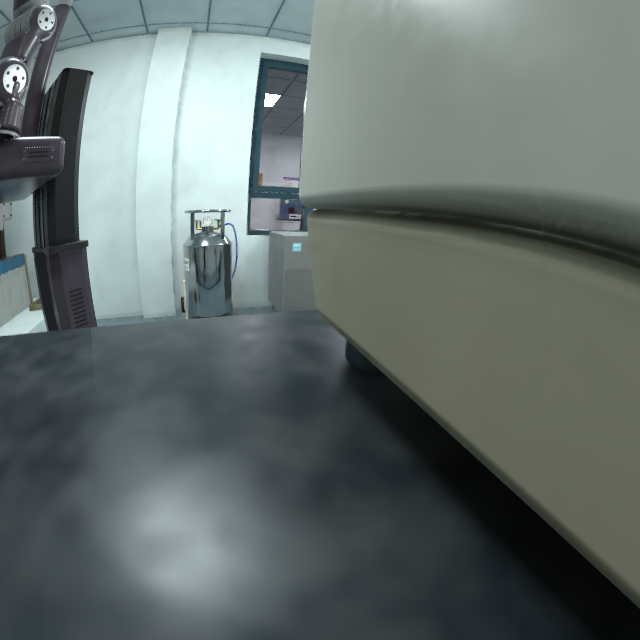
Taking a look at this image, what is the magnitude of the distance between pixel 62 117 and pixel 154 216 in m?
2.08

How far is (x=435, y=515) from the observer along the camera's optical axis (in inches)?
4.38

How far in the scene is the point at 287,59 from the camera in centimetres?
214.0

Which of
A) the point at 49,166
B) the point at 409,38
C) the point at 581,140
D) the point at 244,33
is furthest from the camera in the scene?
the point at 244,33

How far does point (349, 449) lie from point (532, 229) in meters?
0.14

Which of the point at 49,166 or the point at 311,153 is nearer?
the point at 311,153

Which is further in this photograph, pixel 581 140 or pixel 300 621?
pixel 300 621

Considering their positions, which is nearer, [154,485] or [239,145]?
[154,485]

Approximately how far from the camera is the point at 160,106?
180.4cm

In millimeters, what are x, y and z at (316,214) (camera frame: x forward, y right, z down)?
(226, -3, -86)

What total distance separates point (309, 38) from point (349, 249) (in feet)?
10.89

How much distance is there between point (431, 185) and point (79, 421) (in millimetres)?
243

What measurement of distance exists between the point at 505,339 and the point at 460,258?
0.03 m

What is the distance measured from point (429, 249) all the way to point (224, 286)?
7.498ft

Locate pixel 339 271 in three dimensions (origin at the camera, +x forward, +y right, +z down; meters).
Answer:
(0.190, 0.013, -0.032)

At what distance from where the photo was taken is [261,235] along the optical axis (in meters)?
2.78

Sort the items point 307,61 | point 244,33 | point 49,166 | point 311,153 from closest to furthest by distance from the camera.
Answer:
1. point 311,153
2. point 49,166
3. point 244,33
4. point 307,61

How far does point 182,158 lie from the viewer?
215.1cm

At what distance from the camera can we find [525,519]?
9.8 centimetres

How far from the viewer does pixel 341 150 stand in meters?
0.16

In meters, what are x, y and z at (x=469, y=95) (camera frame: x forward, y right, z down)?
(0.070, 0.052, -0.077)

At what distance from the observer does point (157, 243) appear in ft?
7.43

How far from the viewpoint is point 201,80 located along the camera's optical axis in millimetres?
1903
